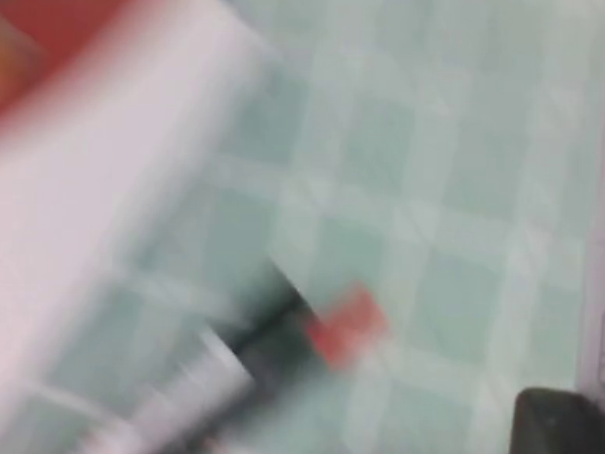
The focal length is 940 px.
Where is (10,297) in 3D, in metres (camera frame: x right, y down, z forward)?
(-0.100, 0.024, 0.320)

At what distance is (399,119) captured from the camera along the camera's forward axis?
331 mm

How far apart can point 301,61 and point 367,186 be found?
0.185ft

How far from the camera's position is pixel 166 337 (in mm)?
314

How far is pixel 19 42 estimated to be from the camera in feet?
1.130

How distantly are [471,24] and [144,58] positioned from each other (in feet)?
0.383

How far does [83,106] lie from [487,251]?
0.149 m

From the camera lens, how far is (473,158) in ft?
1.052

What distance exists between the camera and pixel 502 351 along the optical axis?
29.4cm

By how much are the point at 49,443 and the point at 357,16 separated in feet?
0.608

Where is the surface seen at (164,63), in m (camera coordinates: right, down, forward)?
(-0.049, -0.058, 0.339)

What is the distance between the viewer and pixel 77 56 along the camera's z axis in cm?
34.0

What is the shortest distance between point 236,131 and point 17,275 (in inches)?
3.59

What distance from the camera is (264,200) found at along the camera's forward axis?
32.7cm

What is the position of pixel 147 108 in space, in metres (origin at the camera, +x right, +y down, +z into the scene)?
(-0.055, -0.042, 0.335)

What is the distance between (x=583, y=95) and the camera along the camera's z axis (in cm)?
32.2

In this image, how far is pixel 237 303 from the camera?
0.314 meters

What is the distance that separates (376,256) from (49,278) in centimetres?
11.1
